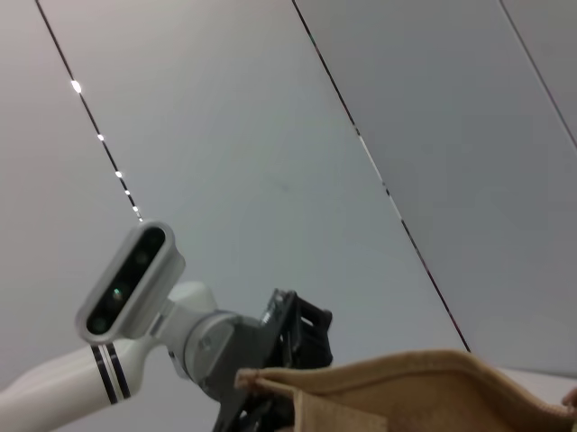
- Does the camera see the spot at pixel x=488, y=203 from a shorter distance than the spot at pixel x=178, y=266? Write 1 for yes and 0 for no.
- 0
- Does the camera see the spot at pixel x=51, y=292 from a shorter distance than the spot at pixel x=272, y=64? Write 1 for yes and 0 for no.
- 1
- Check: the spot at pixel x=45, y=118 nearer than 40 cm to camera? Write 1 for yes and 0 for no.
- 0
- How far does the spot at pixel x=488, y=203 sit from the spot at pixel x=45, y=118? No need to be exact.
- 67 cm
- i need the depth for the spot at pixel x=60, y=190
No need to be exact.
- 84 cm
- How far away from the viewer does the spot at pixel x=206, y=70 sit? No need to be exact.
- 92 cm
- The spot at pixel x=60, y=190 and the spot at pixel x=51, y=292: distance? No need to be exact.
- 16 cm
